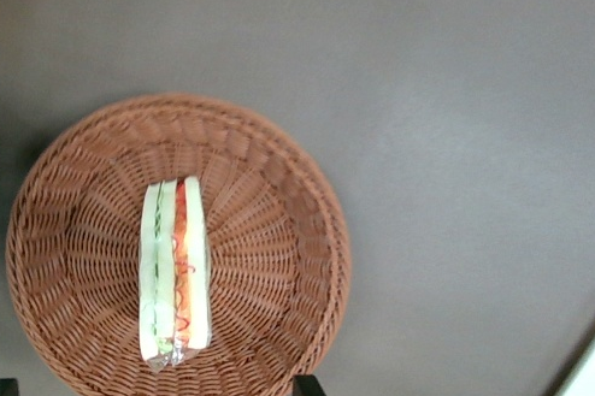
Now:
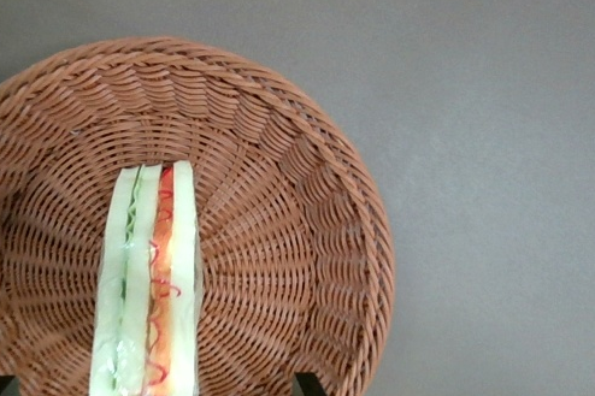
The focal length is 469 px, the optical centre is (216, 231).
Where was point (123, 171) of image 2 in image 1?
[149, 187]
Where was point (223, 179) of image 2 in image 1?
[222, 187]
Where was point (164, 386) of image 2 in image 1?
[188, 331]
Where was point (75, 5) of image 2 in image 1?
[105, 67]
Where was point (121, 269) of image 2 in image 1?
[153, 256]
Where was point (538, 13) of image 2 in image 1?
[450, 43]
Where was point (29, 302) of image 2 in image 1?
[88, 287]
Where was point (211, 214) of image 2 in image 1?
[215, 213]
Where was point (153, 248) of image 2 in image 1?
[174, 241]
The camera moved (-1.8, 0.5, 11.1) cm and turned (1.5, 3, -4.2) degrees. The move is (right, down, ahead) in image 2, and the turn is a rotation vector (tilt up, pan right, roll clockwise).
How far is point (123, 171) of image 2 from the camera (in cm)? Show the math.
Match in image 1: (149, 187)
Lens distortion: small
Corrected for the turn = (149, 187) rotated by (-1.5, -3, 4.2) degrees = (127, 193)
Shift in y = 193 - 171 = 22 px
Pixels from centre = 193 - 231 = -38 px
Depth = (focal length * move down - pixels from centre * move ahead) / shift = (469 * 0.5 - (-38) * 11.1) / 22 = (234.5 - (-421.8)) / 22 = 656.3 / 22 = 29.8 cm
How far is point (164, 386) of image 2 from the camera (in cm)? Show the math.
Match in image 1: (188, 331)
Lens distortion: small
Corrected for the turn = (188, 331) rotated by (-1.5, -3, 4.2) degrees = (155, 341)
Shift in y = 341 - 386 = -45 px
Pixels from centre = 341 - 231 = 110 px
Depth = (focal length * move down - pixels from centre * move ahead) / shift = (469 * 0.5 - 110 * 11.1) / (-45) = (234.5 - 1221) / (-45) = -986.5 / (-45) = 21.9 cm
